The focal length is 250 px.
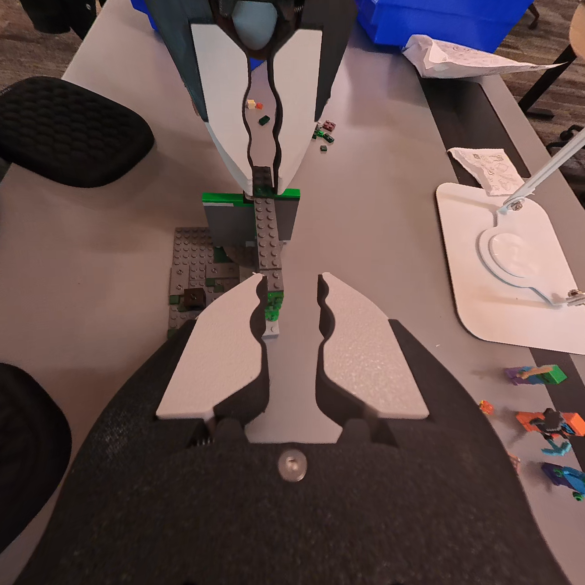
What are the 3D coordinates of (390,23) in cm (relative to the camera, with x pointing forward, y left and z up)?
(43.7, -17.4, 48.0)

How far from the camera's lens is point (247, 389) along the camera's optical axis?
6.9 centimetres

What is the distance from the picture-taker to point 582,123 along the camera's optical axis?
76.21 inches

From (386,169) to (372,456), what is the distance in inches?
15.04

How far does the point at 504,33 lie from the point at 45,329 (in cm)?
85.8

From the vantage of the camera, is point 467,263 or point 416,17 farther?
point 416,17

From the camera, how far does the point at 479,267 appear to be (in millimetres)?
294

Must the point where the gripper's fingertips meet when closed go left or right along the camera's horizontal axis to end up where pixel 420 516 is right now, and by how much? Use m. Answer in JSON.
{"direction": "right", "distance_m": 0.022}

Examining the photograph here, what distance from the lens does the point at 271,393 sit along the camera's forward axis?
213 millimetres

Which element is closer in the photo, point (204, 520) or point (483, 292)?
point (204, 520)

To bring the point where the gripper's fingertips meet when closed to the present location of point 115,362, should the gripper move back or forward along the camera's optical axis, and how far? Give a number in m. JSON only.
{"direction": "forward", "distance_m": 0.062}

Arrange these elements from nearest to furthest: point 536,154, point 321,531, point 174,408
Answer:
point 321,531
point 174,408
point 536,154

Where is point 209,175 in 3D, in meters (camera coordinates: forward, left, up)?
(0.301, 0.102, 0.144)

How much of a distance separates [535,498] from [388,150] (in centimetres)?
42.1

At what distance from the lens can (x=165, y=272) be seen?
244mm

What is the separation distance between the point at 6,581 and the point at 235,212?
0.924ft

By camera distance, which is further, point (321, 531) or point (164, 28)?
point (164, 28)

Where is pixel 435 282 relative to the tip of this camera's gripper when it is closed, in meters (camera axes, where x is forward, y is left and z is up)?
(0.139, -0.165, 0.003)

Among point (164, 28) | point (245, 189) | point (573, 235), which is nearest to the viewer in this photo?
point (164, 28)

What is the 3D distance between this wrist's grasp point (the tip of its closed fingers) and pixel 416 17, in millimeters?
600

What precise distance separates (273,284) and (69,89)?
374 millimetres

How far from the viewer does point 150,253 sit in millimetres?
250

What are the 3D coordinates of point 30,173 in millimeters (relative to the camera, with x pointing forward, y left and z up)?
(268, 286, 130)

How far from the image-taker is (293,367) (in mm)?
224

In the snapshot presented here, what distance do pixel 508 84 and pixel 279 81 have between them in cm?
305.8

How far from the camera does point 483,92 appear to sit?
472mm

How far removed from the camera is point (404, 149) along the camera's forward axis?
0.372 m
